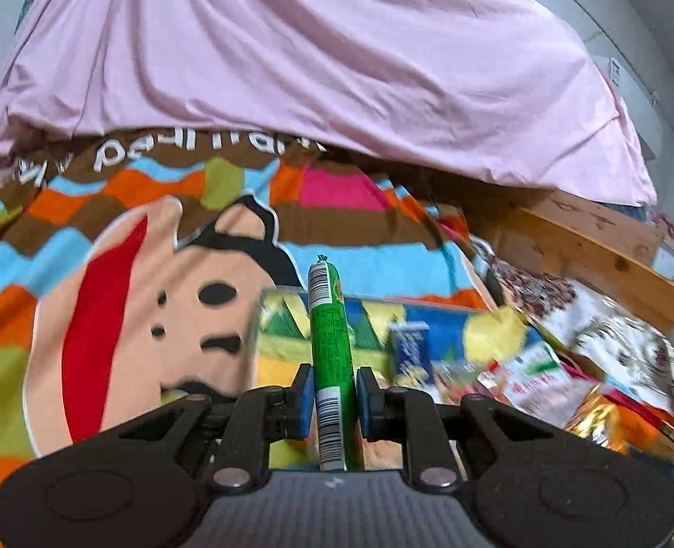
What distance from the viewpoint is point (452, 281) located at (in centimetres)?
51.5

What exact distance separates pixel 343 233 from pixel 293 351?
0.655 ft

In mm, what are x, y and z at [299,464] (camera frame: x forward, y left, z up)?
(238, 29, -144)

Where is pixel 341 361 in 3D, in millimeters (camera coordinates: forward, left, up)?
(143, -2, -36)

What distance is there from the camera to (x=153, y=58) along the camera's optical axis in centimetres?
50.5

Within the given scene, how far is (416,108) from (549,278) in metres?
0.38

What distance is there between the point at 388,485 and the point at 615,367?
466 mm

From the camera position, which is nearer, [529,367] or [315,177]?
[529,367]

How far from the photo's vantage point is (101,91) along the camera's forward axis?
508 mm

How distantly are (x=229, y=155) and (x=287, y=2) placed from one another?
13.72 inches

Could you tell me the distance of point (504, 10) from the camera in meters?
0.53

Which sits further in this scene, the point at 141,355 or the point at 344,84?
the point at 344,84

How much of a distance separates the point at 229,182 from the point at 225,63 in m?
0.29

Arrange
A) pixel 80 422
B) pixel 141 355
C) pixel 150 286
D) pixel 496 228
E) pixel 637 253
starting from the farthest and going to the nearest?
pixel 496 228
pixel 637 253
pixel 150 286
pixel 141 355
pixel 80 422

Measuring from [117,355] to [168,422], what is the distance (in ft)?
0.72

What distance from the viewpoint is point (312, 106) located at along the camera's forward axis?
1.824 feet

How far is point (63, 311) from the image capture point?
0.713 ft

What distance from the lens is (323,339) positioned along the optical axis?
151 millimetres

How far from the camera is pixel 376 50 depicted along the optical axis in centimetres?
53.3

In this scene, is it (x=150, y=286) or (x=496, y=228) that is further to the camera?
(x=496, y=228)

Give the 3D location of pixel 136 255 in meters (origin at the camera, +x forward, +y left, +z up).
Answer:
(0.308, 0.199, 0.020)

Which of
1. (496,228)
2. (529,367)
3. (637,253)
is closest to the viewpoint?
(529,367)

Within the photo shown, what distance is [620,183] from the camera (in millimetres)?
600
